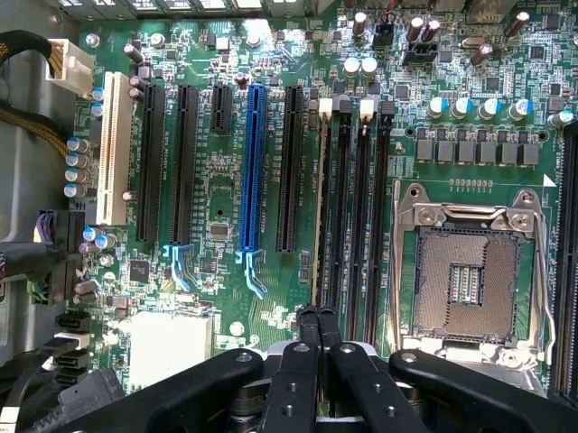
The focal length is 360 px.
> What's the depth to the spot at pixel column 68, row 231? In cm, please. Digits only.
20.1
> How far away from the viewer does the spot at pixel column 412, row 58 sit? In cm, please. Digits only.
18.5
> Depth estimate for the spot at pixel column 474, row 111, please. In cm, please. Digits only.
18.6
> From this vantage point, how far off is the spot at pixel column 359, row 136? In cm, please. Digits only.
18.8
